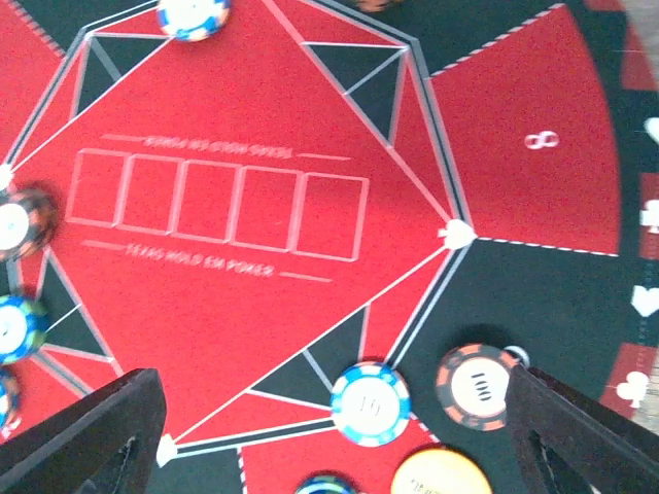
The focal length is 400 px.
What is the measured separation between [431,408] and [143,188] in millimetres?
207

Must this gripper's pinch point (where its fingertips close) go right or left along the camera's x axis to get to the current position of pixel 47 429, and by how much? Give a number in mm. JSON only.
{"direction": "left", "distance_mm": 46}

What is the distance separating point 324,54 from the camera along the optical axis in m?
0.230

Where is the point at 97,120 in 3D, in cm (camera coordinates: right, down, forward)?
(-14.6, -8.0, 25.3)

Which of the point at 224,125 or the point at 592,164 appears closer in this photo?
the point at 592,164

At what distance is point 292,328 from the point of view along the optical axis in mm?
220

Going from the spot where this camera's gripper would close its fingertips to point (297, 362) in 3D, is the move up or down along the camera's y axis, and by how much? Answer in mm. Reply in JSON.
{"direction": "down", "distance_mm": 29}

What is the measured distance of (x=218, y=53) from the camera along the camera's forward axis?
0.242 meters

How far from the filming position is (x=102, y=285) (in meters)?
0.243

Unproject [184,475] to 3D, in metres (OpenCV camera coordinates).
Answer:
(-0.080, 0.129, 0.225)

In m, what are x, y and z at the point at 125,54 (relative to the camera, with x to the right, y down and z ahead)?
(-0.129, -0.123, 0.254)

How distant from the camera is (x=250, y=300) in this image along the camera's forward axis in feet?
0.741

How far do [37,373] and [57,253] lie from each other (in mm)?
75

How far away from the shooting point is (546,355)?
0.197 metres

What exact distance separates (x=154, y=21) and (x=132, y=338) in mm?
198

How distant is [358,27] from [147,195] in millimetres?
159

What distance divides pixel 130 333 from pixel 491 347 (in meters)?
0.201

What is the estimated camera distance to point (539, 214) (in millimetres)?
203

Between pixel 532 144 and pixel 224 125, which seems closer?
pixel 532 144

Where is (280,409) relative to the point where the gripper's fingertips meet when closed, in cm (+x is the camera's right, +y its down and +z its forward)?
(-2.7, 5.4, 12.3)

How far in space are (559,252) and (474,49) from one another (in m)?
0.117

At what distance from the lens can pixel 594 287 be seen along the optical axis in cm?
19.6

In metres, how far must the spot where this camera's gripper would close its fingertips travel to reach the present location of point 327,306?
0.123

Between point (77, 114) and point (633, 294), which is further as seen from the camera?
point (77, 114)

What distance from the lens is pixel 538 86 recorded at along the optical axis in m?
0.208
